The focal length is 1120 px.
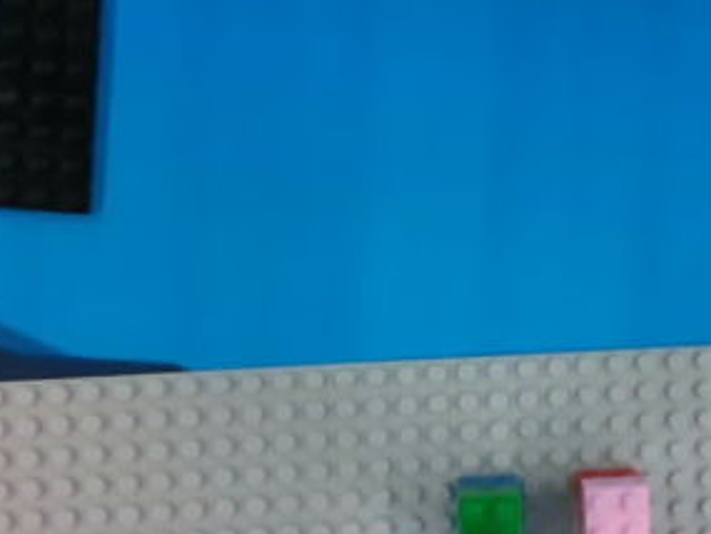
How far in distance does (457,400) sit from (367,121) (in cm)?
7.7

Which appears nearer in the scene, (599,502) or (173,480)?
(599,502)

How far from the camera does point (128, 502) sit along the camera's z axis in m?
0.30

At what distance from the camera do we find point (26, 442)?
11.87 inches

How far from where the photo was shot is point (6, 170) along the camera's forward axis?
0.29 meters

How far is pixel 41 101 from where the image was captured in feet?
0.96

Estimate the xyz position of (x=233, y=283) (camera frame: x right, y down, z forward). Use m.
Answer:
(-0.031, 0.004, 0.297)

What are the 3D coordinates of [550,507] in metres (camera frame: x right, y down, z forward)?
(0.051, 0.064, 0.296)

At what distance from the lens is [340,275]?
0.970ft

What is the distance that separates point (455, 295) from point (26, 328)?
10.9 cm

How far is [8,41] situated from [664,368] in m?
0.19

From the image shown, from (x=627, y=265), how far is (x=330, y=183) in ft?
0.27

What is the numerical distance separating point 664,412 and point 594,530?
0.04 m

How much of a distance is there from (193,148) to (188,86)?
0.052ft

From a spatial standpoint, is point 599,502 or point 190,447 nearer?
point 599,502

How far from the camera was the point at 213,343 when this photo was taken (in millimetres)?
298

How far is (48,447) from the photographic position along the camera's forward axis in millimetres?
301

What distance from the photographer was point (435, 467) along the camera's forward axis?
0.968 feet

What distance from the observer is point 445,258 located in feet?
0.97

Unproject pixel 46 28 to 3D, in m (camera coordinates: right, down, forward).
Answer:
(-0.076, -0.059, 0.292)
